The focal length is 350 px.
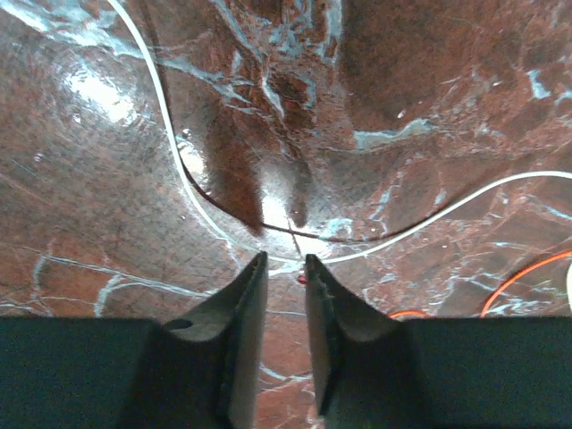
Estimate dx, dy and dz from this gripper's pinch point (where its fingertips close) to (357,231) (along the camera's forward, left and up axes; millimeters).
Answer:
(12, -39, 10)

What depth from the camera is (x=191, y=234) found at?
152mm

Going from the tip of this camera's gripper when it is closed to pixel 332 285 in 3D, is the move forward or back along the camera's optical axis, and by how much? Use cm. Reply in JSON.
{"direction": "back", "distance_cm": 4.4}

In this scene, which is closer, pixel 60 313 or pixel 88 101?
pixel 88 101

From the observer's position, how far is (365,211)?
0.154 metres

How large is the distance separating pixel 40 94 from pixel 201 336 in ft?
0.327

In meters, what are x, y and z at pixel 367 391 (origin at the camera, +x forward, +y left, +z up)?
(0.061, -0.014, -0.031)

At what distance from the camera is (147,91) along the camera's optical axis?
0.373 ft

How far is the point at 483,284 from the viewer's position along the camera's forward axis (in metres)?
0.197

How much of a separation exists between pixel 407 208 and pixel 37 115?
146 mm

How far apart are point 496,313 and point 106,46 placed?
0.244 m

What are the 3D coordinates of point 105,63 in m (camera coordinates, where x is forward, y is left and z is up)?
(0.107, 0.056, 0.047)

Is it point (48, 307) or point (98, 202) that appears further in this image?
point (48, 307)

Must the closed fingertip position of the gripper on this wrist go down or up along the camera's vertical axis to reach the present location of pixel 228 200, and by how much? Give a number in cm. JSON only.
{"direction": "up", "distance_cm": 2.4}

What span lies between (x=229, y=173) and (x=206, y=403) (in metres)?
0.086

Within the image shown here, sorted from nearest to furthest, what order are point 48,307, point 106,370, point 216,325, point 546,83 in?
point 106,370
point 216,325
point 546,83
point 48,307

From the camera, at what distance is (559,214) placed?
0.557 feet

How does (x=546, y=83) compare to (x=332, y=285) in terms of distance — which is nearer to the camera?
(x=332, y=285)

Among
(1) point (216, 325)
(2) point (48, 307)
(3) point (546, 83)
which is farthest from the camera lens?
(2) point (48, 307)

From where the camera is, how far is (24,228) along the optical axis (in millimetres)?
140

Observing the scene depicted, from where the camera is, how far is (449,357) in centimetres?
3.7

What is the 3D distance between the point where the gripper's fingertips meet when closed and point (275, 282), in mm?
31

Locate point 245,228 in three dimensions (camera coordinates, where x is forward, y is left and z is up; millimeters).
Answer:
(153, 18, -6)

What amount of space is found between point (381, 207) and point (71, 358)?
0.138 meters

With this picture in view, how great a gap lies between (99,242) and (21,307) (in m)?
0.062

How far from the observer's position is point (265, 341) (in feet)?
0.680

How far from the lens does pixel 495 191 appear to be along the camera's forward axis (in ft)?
0.512
